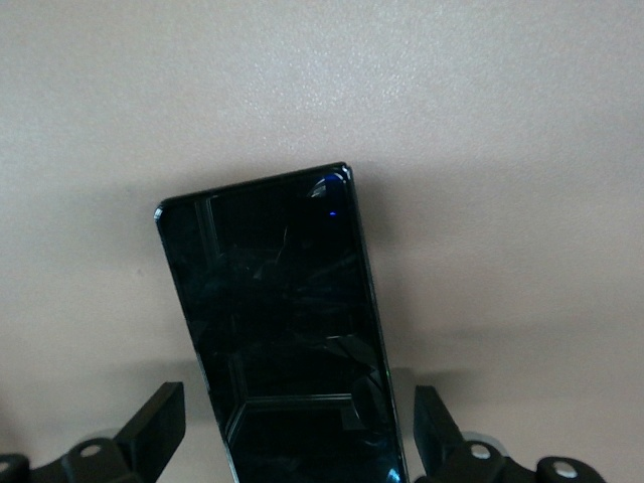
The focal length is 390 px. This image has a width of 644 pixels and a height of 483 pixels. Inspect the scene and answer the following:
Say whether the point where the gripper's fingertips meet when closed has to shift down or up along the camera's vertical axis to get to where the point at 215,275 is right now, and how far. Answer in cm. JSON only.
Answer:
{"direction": "up", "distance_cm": 5.3}

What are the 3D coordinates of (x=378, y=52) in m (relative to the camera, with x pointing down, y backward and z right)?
(-0.064, -0.128, 0.018)

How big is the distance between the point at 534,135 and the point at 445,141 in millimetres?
31

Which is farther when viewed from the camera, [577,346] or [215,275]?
[577,346]

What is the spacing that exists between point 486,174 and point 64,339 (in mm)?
174

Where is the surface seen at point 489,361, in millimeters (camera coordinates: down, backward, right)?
(46, -154, 65)

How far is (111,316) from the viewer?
6.01 inches

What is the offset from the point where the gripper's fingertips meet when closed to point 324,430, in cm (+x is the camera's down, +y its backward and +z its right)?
(0.5, 2.3, 1.0)

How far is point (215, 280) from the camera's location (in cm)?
13.0

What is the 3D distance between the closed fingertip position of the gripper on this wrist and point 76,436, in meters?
0.099

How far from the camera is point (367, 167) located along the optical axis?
0.449ft

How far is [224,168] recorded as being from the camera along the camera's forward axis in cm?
13.8

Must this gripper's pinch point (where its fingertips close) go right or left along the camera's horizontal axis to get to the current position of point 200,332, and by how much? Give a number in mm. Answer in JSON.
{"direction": "left", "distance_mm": 33}

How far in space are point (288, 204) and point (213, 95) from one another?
0.156ft

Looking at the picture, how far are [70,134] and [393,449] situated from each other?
0.162 metres

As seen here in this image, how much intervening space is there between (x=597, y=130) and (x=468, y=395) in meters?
0.110

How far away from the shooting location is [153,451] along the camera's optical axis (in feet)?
0.407

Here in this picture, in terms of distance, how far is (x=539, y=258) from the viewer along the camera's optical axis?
0.472ft

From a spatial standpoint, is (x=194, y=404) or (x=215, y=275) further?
(x=194, y=404)

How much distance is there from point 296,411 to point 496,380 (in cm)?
8.1

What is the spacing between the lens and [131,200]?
141 mm

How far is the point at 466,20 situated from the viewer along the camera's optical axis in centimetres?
12.5

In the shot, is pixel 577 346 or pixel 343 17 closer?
pixel 343 17

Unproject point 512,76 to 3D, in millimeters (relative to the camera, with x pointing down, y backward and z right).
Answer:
(-56, -129, 62)

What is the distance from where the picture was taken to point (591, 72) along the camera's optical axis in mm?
128
